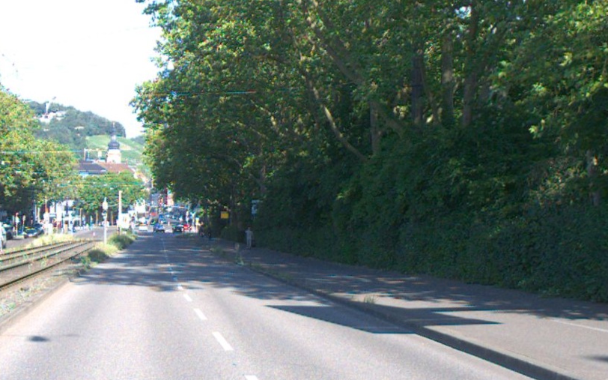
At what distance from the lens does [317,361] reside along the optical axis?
14.7 metres

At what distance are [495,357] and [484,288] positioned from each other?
13.1 metres

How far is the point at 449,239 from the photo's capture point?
35865 mm

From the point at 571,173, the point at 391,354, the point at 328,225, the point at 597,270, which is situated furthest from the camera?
the point at 328,225

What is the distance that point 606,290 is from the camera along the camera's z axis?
24.0 m

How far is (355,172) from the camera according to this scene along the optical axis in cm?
5061

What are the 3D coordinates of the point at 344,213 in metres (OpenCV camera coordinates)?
(1.78, 0.99, 54.41)

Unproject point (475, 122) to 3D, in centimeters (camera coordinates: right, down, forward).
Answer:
(471, -176, 3438)

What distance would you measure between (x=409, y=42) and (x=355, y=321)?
1765cm

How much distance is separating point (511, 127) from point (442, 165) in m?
3.00

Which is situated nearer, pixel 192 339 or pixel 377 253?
pixel 192 339

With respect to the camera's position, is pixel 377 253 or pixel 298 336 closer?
pixel 298 336

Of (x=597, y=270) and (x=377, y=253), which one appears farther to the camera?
(x=377, y=253)

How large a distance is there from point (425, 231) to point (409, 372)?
25362mm

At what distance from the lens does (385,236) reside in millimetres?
45732

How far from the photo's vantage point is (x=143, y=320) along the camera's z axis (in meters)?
20.6

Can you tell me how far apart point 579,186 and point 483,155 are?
19.2 feet

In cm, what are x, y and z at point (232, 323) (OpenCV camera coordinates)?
(-120, 213, 2022)

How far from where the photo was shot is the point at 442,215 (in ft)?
126

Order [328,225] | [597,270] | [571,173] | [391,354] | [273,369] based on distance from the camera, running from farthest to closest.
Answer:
1. [328,225]
2. [571,173]
3. [597,270]
4. [391,354]
5. [273,369]

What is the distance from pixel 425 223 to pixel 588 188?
1516 centimetres

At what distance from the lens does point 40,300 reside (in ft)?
82.7

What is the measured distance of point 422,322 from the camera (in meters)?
19.9
